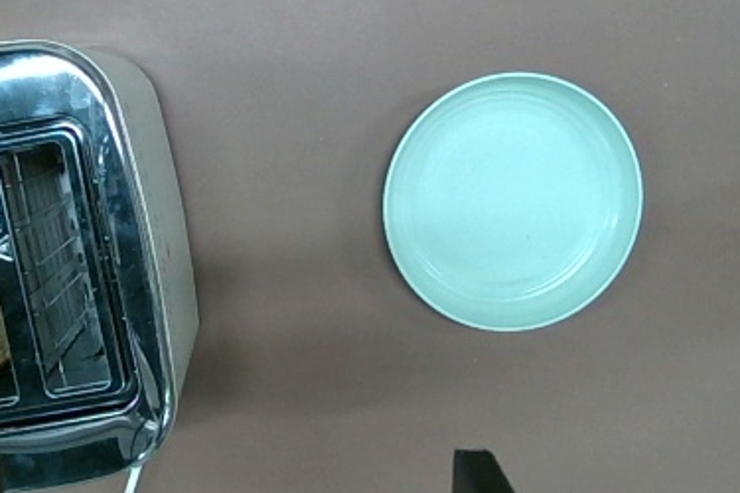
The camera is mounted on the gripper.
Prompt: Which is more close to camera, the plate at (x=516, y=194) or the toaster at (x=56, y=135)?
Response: The toaster.

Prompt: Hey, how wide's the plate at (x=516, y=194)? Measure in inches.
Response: 7.8 inches.

